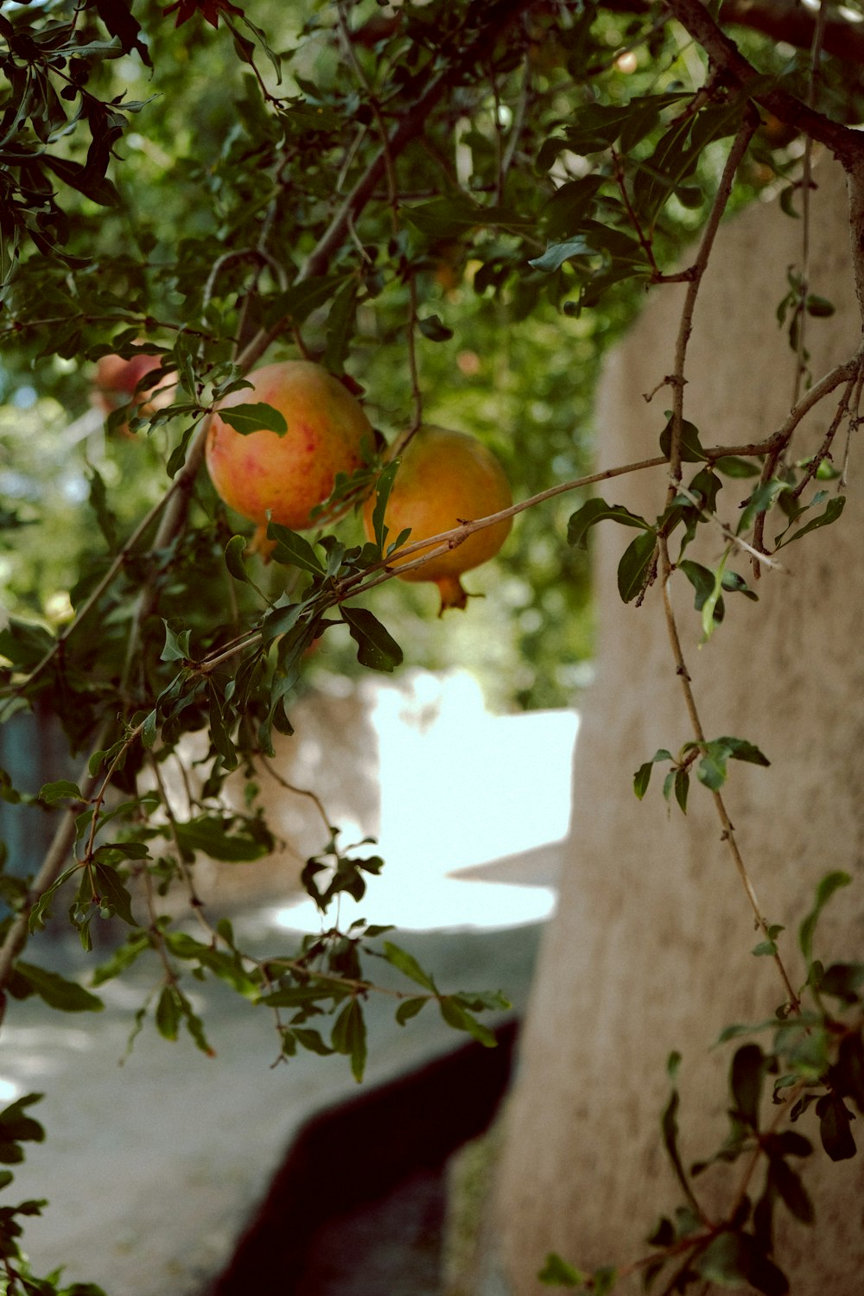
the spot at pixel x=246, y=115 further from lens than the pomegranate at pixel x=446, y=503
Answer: yep
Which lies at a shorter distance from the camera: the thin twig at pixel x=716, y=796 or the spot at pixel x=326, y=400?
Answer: the thin twig at pixel x=716, y=796
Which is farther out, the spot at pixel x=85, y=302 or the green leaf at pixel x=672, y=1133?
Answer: the spot at pixel x=85, y=302
